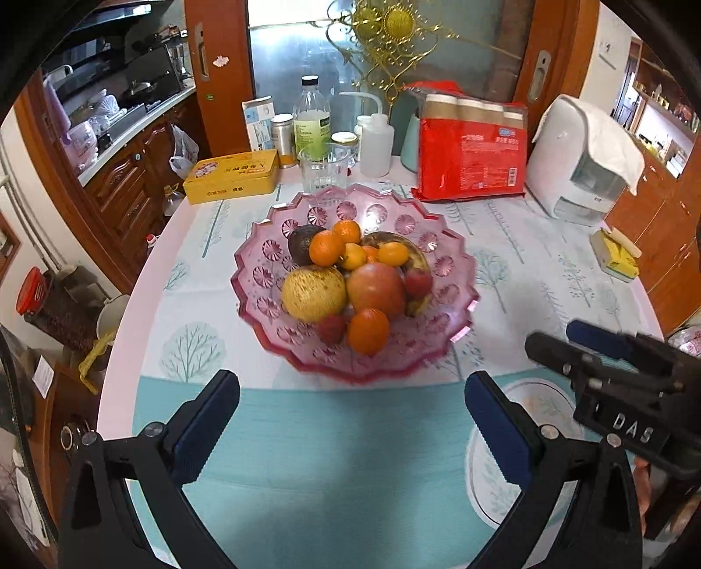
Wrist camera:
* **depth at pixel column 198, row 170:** 44.3 cm
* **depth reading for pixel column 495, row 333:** 32.2 cm
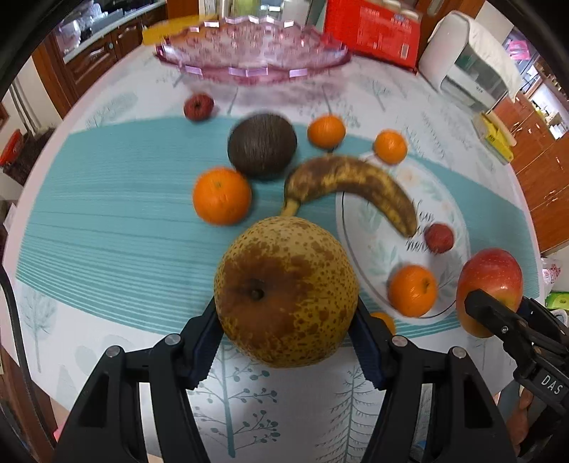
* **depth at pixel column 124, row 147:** 18.7 cm
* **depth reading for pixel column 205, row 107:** 19.3 cm
